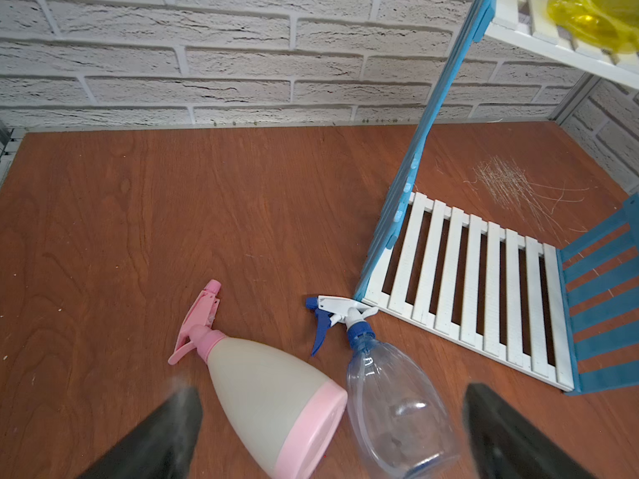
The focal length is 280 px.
how far is the yellow bottle at (615, 12) away from the gripper tips
Use millimeters. Digits only.
Answer: 299
